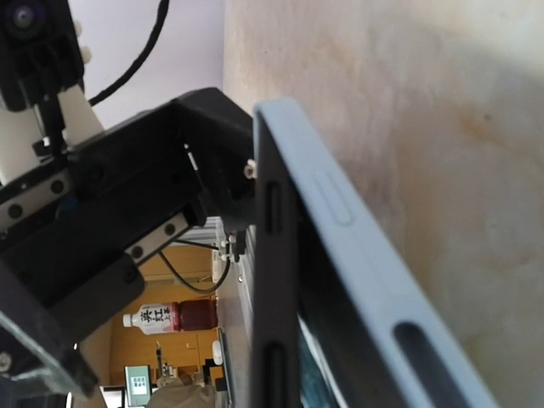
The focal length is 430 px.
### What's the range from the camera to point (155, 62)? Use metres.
Depth: 0.655 m.

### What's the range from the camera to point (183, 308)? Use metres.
Depth: 1.003 m.

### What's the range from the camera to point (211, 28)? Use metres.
Depth: 0.640 m.

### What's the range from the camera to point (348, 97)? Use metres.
Depth: 0.168 m.

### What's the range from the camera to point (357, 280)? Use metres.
Depth: 0.071 m.

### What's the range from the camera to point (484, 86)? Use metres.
Depth: 0.088 m.

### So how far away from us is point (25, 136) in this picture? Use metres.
Maybe 0.161 m.

